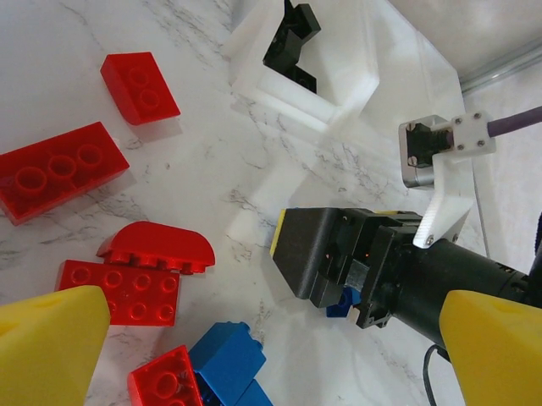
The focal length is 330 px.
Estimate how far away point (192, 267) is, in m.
0.207
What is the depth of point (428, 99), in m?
0.385
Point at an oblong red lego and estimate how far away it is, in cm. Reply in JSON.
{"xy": [146, 244], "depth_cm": 18.5}
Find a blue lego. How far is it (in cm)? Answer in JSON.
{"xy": [226, 359], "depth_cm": 19.8}
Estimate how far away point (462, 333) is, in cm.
8.8
